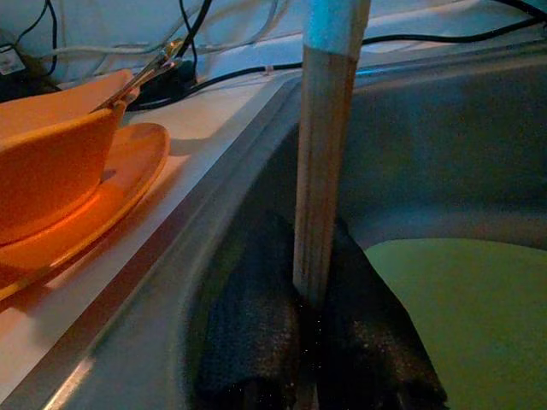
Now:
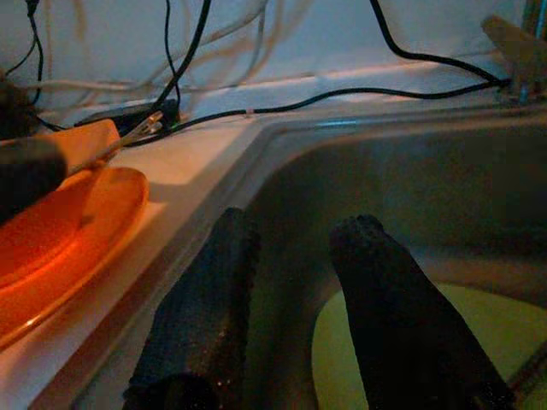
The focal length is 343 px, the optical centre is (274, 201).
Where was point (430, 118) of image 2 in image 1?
[466, 61]
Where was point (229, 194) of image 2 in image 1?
[252, 144]
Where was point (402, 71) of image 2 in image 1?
[434, 13]
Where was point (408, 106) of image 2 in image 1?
[440, 51]
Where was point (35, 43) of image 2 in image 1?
[47, 6]
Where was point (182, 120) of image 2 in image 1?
[199, 82]
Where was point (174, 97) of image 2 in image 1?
[191, 58]
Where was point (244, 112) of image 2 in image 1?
[263, 69]
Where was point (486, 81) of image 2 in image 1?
[531, 17]
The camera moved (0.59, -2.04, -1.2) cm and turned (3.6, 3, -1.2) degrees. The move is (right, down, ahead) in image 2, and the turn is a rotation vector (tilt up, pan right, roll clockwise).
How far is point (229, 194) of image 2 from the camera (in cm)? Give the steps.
Same point in image 1: (252, 144)
Lens distortion: small
Without the rotation = (252, 144) rotated by (-3.6, -3, 1.2) degrees = (235, 165)
Parallax in y = 165 - 194 = -29 px
Pixels from centre = 165 - 201 = -36 px
Depth = (focal length * move down - pixels from centre * move ahead) / parallax = (343 * (-2.04) - (-36) * (-1.2)) / (-29) = (-699.72 - 43.2) / (-29) = -742.92 / (-29) = 25.6 cm
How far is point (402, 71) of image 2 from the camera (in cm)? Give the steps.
Same point in image 1: (434, 13)
Lens distortion: small
Without the rotation = (434, 13) rotated by (-3.6, -3, 1.2) degrees = (412, 47)
Parallax in y = 47 - 71 = -24 px
Pixels from centre = 47 - 201 = -154 px
Depth = (focal length * move down - pixels from centre * move ahead) / parallax = (343 * (-2.04) - (-154) * (-1.2)) / (-24) = (-699.72 - 184.8) / (-24) = -884.52 / (-24) = 36.9 cm
